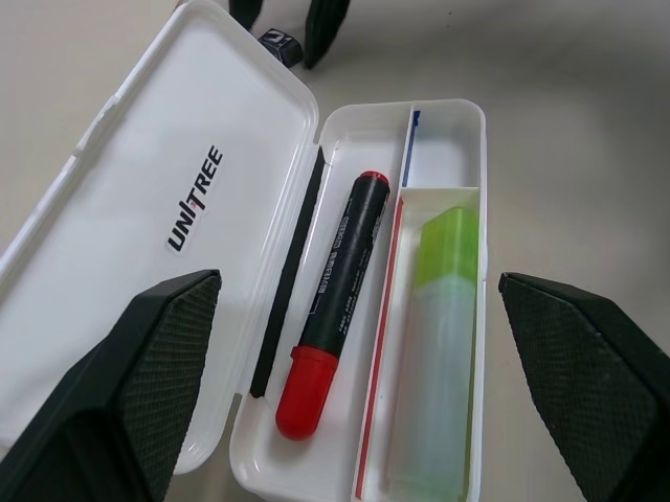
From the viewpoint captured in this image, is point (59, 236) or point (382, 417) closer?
point (59, 236)

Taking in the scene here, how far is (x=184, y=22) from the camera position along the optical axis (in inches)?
6.29

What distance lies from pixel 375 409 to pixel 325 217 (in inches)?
3.38

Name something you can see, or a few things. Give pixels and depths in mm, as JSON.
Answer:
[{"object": "red marker", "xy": [332, 287], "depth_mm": 156}]

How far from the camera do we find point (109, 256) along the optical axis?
4.75 inches

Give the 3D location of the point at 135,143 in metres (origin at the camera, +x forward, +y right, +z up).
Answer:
(0.134, -0.066, 0.036)

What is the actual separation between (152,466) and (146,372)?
0.63 inches

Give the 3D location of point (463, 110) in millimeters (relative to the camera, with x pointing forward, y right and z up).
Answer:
(186, 58, 65)

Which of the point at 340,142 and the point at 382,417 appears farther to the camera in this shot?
the point at 340,142

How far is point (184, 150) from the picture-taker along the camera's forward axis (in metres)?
0.15

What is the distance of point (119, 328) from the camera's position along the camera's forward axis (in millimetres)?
66

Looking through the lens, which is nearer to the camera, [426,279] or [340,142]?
[426,279]

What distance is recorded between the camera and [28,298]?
105 mm

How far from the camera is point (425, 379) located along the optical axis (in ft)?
0.43

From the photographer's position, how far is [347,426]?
0.14 meters

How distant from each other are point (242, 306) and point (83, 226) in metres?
0.06

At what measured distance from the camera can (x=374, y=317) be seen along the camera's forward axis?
160mm

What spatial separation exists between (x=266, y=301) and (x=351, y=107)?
0.360 feet
